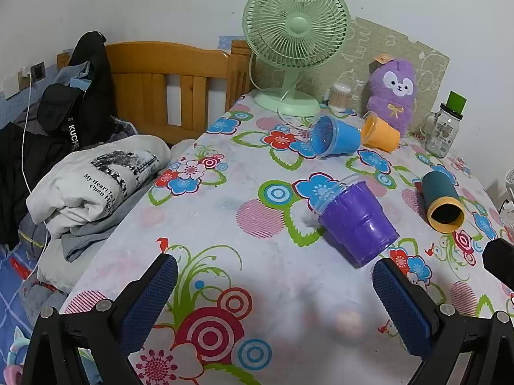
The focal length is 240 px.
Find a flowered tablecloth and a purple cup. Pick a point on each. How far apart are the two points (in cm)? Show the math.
Flowered tablecloth: at (210, 227), depth ≈ 24.7 cm
Purple cup: at (355, 223), depth ≈ 21.3 cm
Difference across the image ≈ 14.7 cm
Depth difference = 24.7 − 21.3 = 3.4 cm
Distance = √(difference across the image² + depth difference²) = √(14.7² + 3.4²) = 15.1 cm
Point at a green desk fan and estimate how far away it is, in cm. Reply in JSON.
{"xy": [296, 36], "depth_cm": 38.5}
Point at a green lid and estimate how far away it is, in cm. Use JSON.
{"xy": [456, 103], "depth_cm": 44.4}
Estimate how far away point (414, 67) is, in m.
0.533
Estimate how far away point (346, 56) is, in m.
0.567
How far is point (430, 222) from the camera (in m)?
0.300
